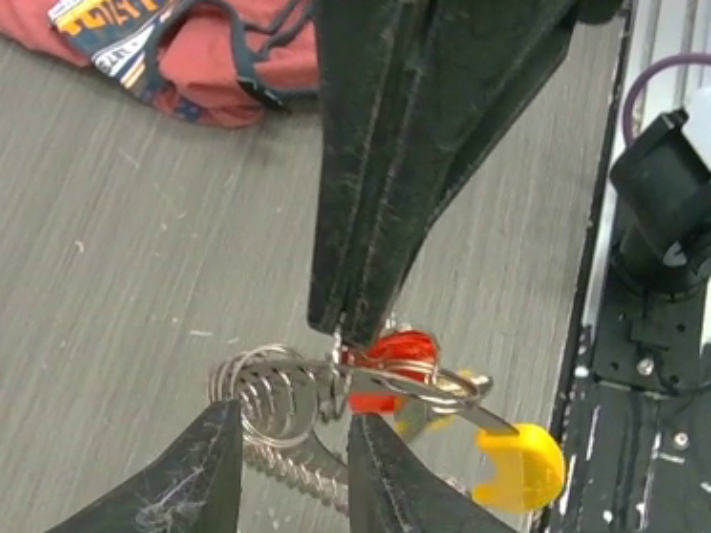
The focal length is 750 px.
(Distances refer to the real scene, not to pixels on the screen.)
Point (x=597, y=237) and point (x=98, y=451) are 410 millimetres apart.
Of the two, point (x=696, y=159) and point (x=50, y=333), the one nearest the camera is point (x=696, y=159).
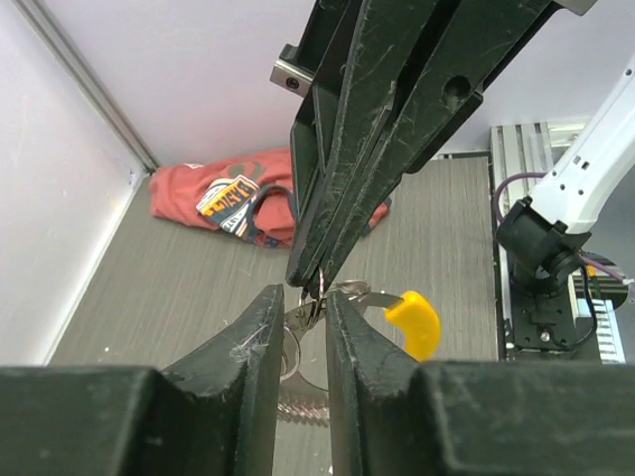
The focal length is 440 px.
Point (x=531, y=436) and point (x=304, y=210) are 137 millimetres apart.
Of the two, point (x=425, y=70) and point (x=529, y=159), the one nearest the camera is point (x=425, y=70).
